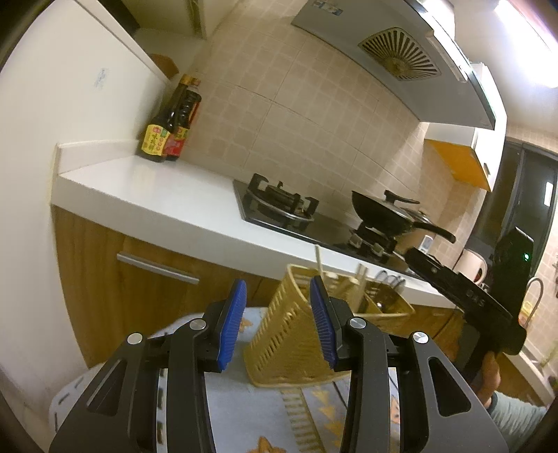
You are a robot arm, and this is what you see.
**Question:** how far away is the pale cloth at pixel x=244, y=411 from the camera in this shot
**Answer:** It's 17.3 centimetres away.

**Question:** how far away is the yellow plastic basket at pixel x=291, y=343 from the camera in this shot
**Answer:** It's 18.3 centimetres away.

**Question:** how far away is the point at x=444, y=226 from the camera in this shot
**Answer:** It's 122.4 centimetres away.

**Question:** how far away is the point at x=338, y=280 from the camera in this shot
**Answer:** It's 22.5 centimetres away.

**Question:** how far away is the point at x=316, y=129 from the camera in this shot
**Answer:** It's 84.4 centimetres away.

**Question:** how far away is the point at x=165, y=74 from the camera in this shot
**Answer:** It's 48.3 centimetres away.

